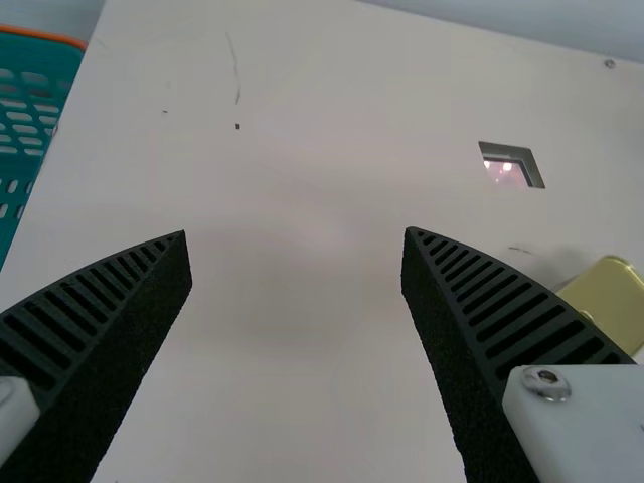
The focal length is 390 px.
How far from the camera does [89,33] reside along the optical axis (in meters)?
0.51

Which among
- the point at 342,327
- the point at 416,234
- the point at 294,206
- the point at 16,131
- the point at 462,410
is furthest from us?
the point at 16,131

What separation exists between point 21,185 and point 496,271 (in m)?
0.57

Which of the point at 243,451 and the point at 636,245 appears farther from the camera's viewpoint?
the point at 636,245

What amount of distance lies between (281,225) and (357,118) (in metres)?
0.14

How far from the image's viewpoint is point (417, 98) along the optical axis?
0.40 metres

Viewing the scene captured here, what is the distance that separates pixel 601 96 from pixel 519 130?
6.79 inches

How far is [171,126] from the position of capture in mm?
313

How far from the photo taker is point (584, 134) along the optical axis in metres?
0.45

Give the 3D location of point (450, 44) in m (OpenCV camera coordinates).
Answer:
(0.153, -0.227, 0.464)

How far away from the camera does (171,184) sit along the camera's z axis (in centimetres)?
28.8

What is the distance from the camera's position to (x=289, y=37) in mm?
399

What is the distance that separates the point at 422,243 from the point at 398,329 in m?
0.17

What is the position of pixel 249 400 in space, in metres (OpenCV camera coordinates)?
(-0.044, 0.099, 0.233)

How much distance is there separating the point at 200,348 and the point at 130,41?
280 millimetres

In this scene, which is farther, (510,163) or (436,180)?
(510,163)

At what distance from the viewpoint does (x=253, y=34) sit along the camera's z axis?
38.7cm

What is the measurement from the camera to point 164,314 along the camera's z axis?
11.9 centimetres

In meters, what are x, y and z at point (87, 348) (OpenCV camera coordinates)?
(-0.049, 0.024, 0.081)

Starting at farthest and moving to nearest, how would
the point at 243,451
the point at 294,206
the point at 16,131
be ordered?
the point at 16,131 > the point at 294,206 > the point at 243,451

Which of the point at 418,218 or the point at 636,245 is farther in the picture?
the point at 636,245

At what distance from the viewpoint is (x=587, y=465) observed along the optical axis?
54mm

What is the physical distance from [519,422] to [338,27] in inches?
17.51
